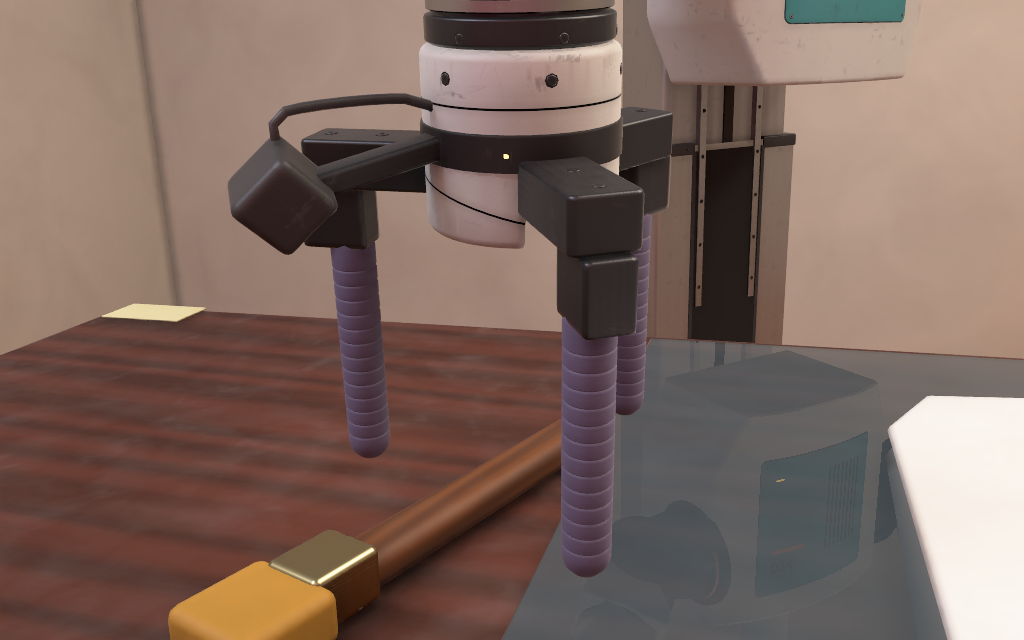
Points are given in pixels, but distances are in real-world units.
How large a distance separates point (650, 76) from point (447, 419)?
71.3 cm

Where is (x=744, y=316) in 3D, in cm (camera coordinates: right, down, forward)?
(33.9, -0.5, 132.4)

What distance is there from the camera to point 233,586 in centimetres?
39.0

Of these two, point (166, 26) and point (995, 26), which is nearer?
point (995, 26)

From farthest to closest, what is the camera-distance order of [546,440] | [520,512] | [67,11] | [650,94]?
[67,11]
[650,94]
[546,440]
[520,512]

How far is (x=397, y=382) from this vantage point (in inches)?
28.17

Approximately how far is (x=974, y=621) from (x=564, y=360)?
0.657 feet

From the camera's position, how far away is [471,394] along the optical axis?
685mm

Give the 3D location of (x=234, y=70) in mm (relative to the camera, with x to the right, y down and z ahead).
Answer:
(-925, -831, 3028)

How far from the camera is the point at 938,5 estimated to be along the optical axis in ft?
7.850

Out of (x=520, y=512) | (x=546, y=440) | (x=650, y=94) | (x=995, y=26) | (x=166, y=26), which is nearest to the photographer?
(x=520, y=512)

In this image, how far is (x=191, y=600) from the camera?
0.380 m

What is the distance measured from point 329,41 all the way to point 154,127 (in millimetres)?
752

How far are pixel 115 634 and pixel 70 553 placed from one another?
0.295 feet

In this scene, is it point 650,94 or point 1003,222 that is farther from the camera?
point 1003,222

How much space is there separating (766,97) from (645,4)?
219mm

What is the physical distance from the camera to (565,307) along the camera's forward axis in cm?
26.9

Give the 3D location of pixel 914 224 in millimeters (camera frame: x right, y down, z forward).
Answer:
(1132, -269, 2556)

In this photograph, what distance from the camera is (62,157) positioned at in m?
2.790

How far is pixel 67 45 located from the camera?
2.786 meters

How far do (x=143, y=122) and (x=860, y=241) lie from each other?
2373 millimetres

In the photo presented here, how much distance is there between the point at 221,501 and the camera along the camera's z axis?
0.529m

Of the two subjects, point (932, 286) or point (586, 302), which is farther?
point (932, 286)
